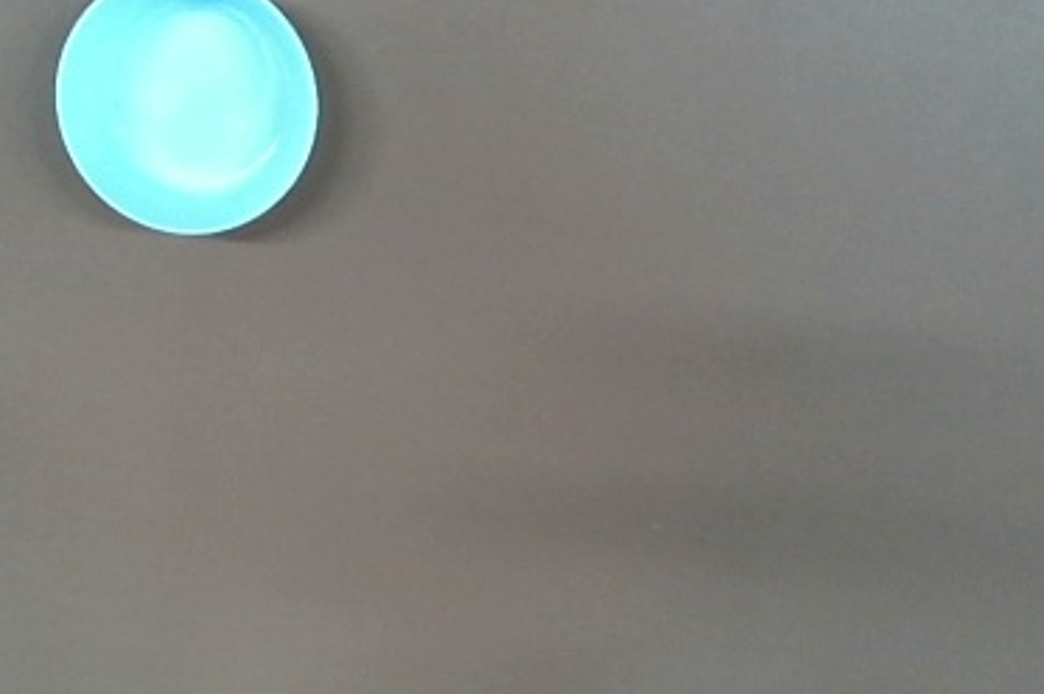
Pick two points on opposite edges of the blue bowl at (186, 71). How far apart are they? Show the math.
Real size ≈ 12.2 cm
Opposite edges: (57, 100), (317, 100)
Apparent size = 317 − 57 = 260 px
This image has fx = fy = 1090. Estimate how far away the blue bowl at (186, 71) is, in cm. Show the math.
Depth = focal length × real size ÷ apparent size = 1090 × 12.2 ÷ 260 = 51.1 cm
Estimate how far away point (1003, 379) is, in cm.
58.7
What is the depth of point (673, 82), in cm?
53.7
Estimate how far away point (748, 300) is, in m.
0.57
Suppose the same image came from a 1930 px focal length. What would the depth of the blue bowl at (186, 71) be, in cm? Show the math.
Depth = focal length × real size ÷ apparent size = 1930 × 12.2 ÷ 260 = 90.6 cm
